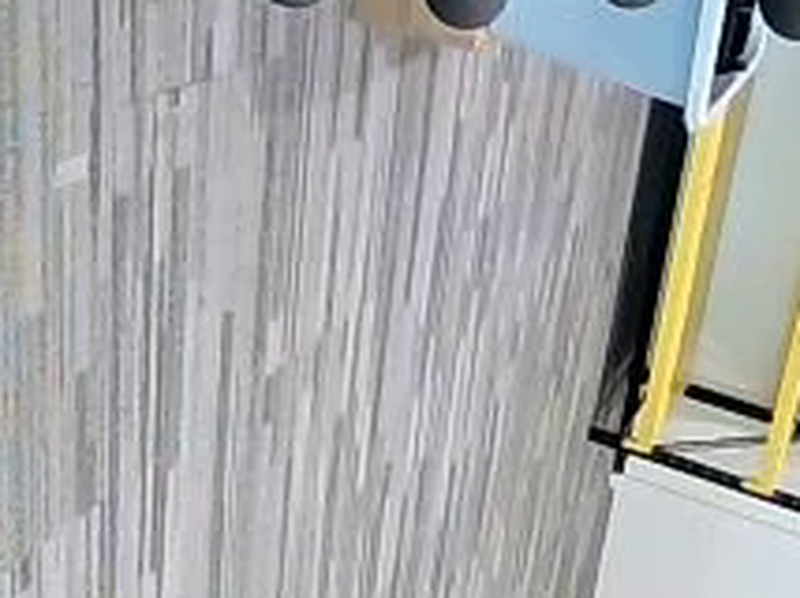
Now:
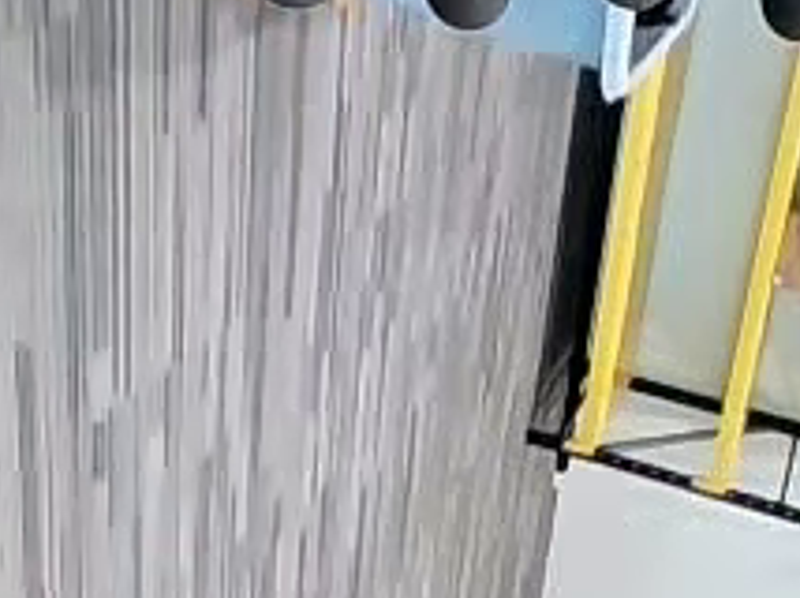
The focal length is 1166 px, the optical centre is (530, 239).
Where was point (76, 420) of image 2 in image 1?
[256, 373]
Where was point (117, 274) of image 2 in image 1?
[292, 259]
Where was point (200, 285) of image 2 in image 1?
[346, 272]
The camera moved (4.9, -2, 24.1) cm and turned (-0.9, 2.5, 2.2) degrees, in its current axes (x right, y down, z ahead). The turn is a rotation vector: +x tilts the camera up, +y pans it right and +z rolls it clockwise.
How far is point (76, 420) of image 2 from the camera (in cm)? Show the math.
Match in image 1: (256, 373)
Lens distortion: small
Without the rotation = (256, 373) rotated by (0.9, -2.5, -2.2) degrees = (207, 367)
Shift in x = 207 − 76 = 131 px
Pixels from centre = 207 − 530 = -323 px
Depth = (focal length × move right − pixels from centre × move ahead) / shift = (1166 × 4.9 − (-323) × 24.1) / 131 = (5713.4 − (-7784.3)) / 131 = 13497.7 / 131 = 103.0 cm
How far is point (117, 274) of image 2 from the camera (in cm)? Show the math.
Match in image 1: (292, 259)
Lens distortion: small
Without the rotation = (292, 259) rotated by (0.9, -2.5, -2.2) degrees = (239, 251)
Shift in x = 239 − 117 = 122 px
Pixels from centre = 239 − 530 = -291 px
Depth = (focal length × move right − pixels from centre × move ahead) / shift = (1166 × 4.9 − (-291) × 24.1) / 122 = (5713.4 − (-7013.1)) / 122 = 12726.5 / 122 = 104.3 cm
